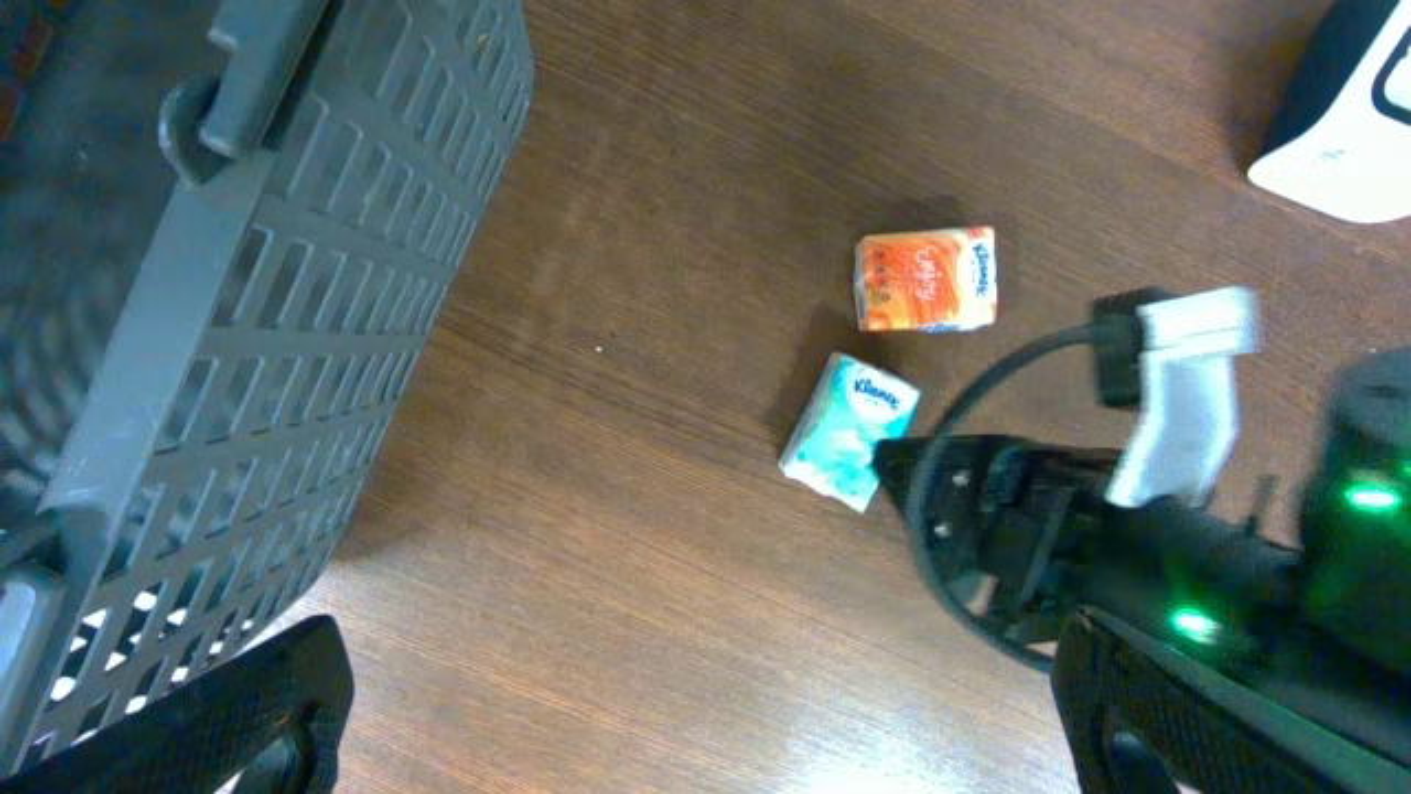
Is the left half of the image free of the orange pack at 929,290?
yes
Which side edge of the image is the grey basket at 173,532 close to, left or right?
left
Which thirds line would the grey basket at 173,532 have to cross the centre of the frame to reach: right or left?
right
Seen through the front of a slide of this image, which side holds the orange pack at 929,290, left or right?
right
